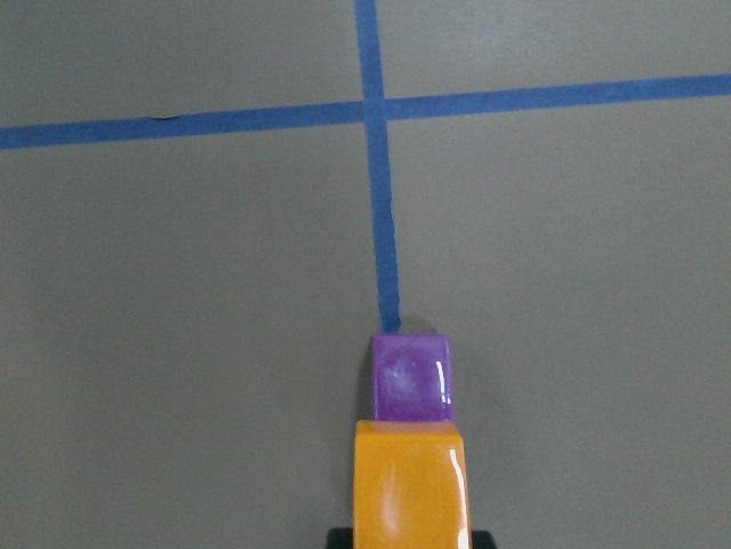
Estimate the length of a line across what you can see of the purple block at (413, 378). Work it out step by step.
Real size ≈ 3.2 cm
Endpoints: (372, 378), (451, 378)
Size in the image = 451 - 372 = 79 px
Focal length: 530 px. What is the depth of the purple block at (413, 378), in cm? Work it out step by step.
Distance from the camera = focal length * real size / size in the image = 530 * 3.2 / 79 = 21.5 cm
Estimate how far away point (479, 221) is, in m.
0.24
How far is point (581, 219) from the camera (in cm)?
24.0
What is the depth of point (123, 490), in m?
0.23
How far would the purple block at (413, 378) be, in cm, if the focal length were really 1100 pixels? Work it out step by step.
Distance from the camera = focal length * real size / size in the image = 1100 * 3.2 / 79 = 44.6 cm
